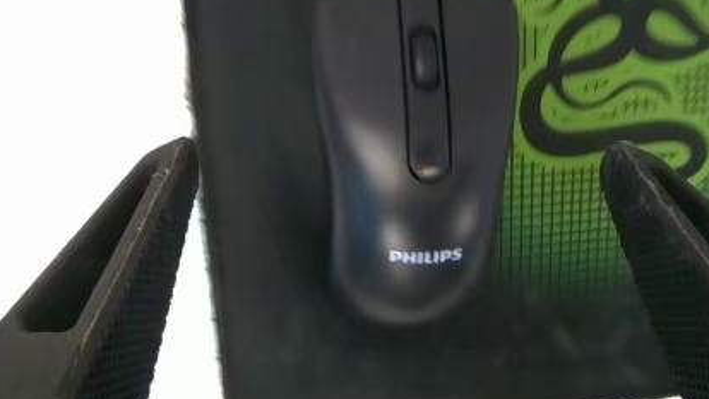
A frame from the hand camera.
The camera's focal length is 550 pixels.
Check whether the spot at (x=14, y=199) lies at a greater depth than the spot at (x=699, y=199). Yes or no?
Yes.
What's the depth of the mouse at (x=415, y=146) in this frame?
About 0.147 metres.
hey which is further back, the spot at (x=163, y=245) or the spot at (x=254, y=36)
The spot at (x=254, y=36).
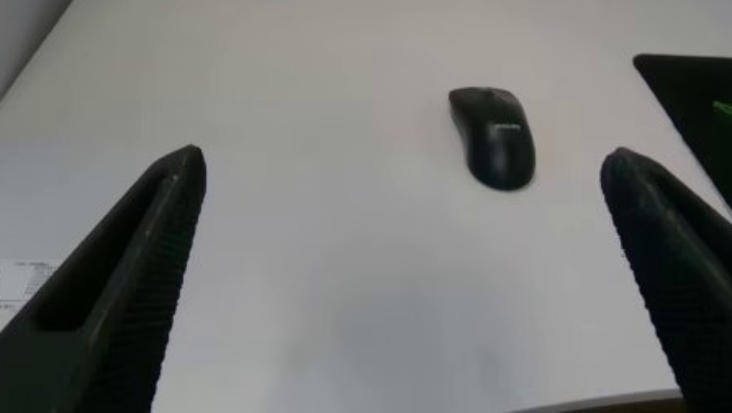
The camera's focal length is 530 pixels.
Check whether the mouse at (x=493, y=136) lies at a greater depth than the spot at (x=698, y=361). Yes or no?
Yes.
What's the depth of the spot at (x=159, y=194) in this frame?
About 0.100 metres.
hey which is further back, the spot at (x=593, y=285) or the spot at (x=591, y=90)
The spot at (x=591, y=90).
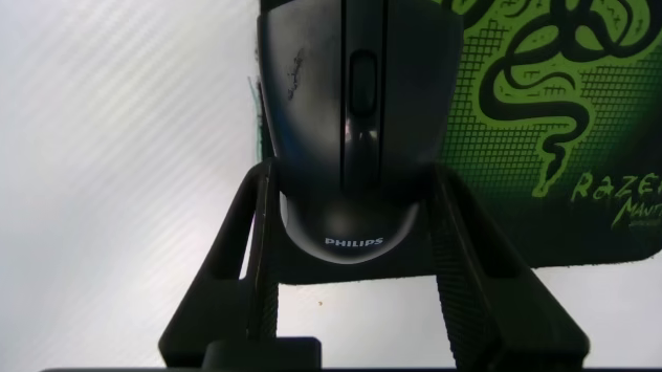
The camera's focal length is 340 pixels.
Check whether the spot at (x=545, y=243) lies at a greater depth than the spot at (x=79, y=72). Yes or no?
Yes.
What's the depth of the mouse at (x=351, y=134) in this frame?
About 0.100 metres.
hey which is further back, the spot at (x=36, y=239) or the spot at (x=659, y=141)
The spot at (x=659, y=141).
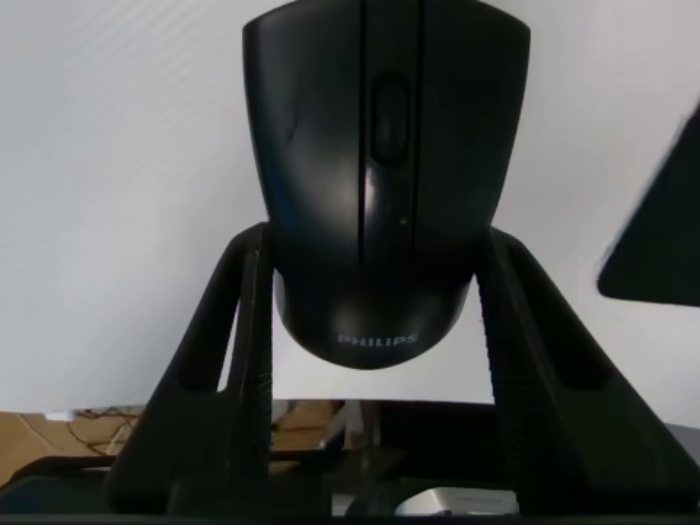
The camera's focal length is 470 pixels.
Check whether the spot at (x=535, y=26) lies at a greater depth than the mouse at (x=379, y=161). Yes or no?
Yes.
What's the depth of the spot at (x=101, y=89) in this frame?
About 0.209 metres.
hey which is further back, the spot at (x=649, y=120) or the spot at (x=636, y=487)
The spot at (x=649, y=120).
